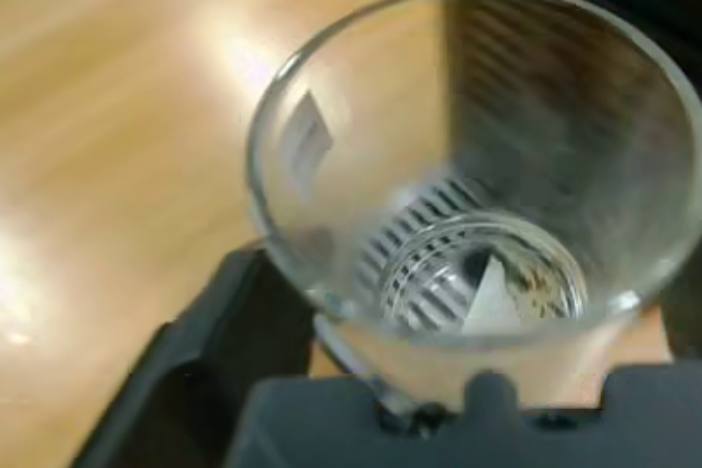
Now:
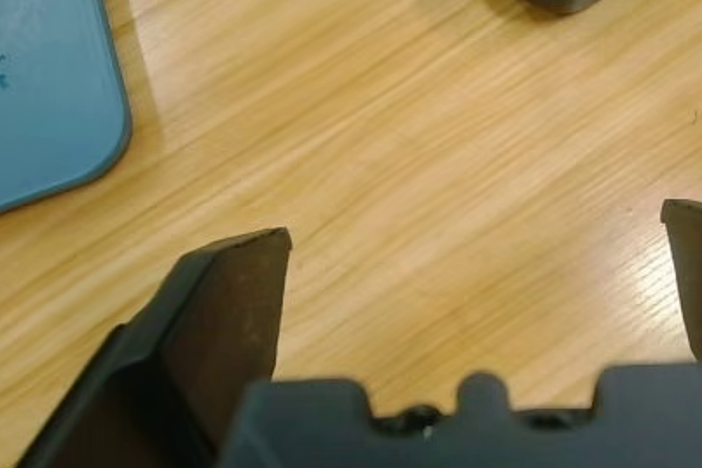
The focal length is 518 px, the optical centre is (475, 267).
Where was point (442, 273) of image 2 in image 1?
out of view
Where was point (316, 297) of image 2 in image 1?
out of view
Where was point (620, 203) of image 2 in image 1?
out of view
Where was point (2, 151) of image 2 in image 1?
out of view
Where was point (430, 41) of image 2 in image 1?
out of view
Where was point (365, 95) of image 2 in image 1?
out of view
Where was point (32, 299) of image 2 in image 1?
out of view
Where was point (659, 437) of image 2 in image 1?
on the gripper
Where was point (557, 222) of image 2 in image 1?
out of view
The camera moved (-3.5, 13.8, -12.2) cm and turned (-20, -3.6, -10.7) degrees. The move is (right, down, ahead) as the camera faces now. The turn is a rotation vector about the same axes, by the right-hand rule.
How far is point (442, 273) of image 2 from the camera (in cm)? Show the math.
Same point in image 1: out of view, so can't triangulate
Depth by eye ~ 27.3 cm
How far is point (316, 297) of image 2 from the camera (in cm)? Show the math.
Same point in image 1: out of view, so can't triangulate
Depth by eye ~ 27.0 cm
